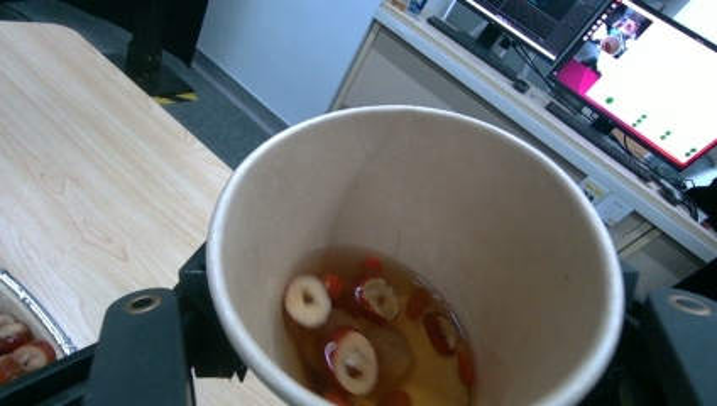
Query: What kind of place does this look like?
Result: An office or lab with desks and computers.
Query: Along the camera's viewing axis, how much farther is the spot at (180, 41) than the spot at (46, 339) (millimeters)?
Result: 1325 millimetres.
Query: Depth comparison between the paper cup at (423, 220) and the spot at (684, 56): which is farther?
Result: The spot at (684, 56).
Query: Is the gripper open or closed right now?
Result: The gripper is open wide, with its jaws on either side of the cup.
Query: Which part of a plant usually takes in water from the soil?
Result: The roots
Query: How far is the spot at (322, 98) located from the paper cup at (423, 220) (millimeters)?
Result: 1528 millimetres.
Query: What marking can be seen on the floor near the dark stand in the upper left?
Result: There is yellow and black striped marking there.
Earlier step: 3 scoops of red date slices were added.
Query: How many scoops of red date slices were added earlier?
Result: 3 scoops of red date slices were added.
